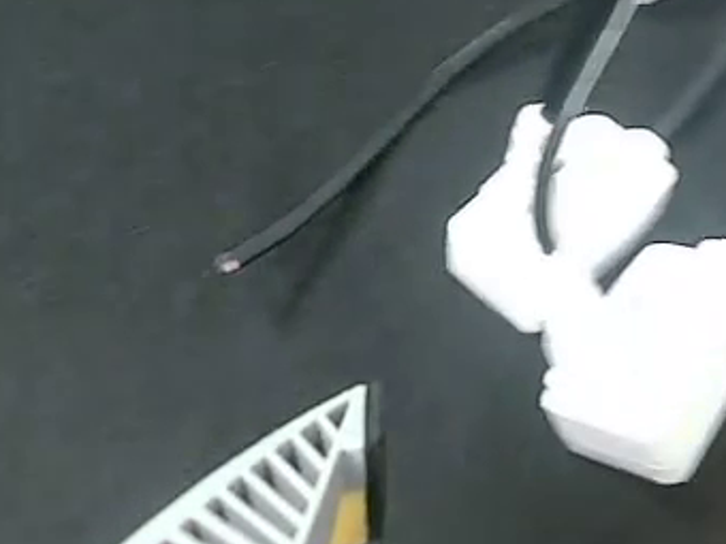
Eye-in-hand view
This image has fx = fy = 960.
Pixel [673, 472] lies at roughly 18.0 centimeters from the camera.
The Euclidean distance from pixel [127, 323] to pixel [714, 35] measures 16.3 centimeters.
The camera sees pixel [118, 77] at a depth of 25.4 centimeters.
The distance between the camera and pixel [366, 427] comes out to 11.9 centimeters.
